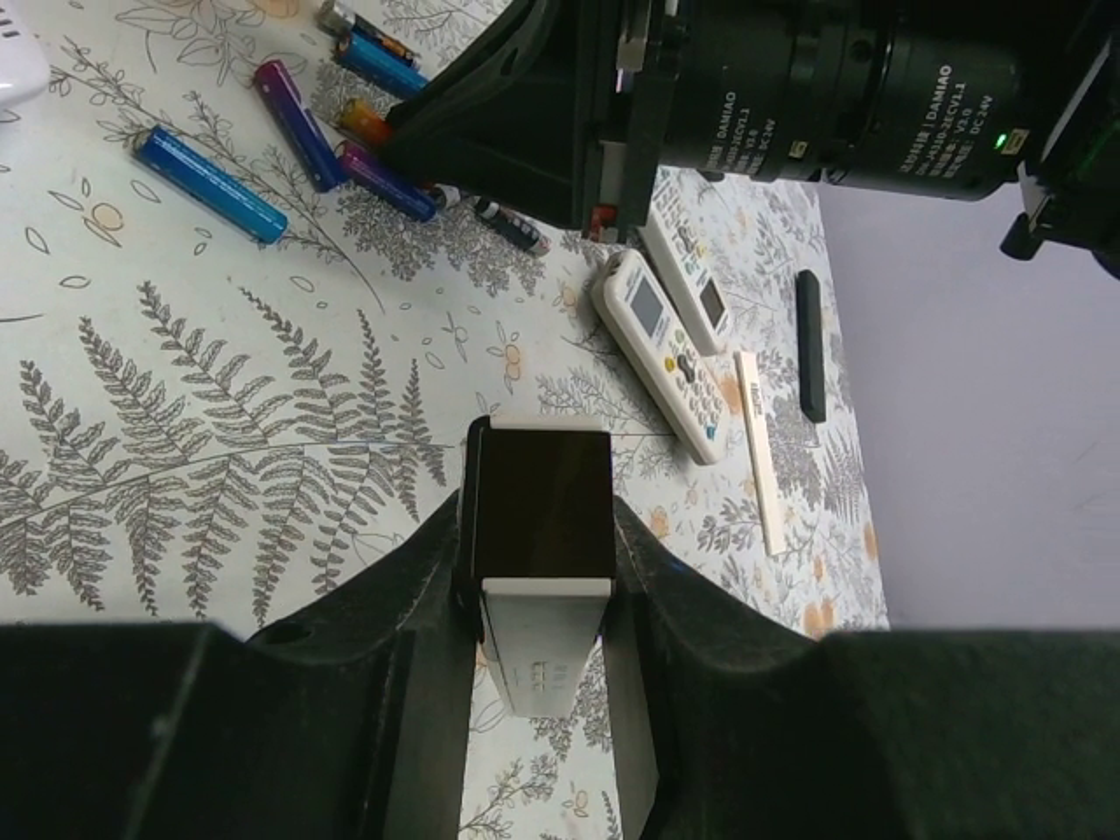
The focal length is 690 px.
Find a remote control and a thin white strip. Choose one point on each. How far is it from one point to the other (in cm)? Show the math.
Remote control: at (636, 310), depth ≈ 35.6 cm
Thin white strip: at (772, 511), depth ≈ 50.9 cm
Offset in the image plane ≈ 17.3 cm
Depth offset = 50.9 - 35.6 = 15.3 cm
Straight-line distance = √(offset in the image plane² + depth offset²) = √(17.3² + 15.3²) = 23.1 cm
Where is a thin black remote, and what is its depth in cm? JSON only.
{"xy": [811, 340], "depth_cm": 64.0}
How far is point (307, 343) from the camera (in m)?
0.22
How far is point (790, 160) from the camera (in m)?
0.21
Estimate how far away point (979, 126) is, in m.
0.19
